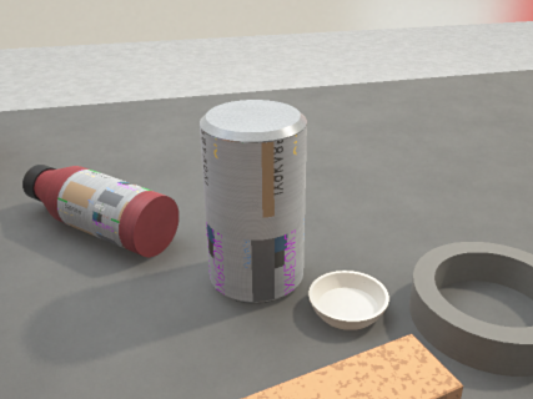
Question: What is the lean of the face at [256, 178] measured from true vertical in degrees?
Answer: 0 deg

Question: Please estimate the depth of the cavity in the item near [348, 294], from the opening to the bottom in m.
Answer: 0.010 meters

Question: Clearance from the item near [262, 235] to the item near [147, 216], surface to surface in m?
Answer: 0.045 meters

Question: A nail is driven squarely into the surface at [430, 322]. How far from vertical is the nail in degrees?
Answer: 90 deg

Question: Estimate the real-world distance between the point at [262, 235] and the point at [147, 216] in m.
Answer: 0.103 meters

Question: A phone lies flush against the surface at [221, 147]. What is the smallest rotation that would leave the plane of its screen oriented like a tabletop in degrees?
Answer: 90 deg

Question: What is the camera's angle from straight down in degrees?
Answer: 61 deg

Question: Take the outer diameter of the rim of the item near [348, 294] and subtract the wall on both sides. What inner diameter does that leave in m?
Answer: 0.047 meters

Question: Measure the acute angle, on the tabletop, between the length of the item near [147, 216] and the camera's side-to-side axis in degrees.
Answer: 34 deg

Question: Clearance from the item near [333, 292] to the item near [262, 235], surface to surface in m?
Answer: 0.012 meters

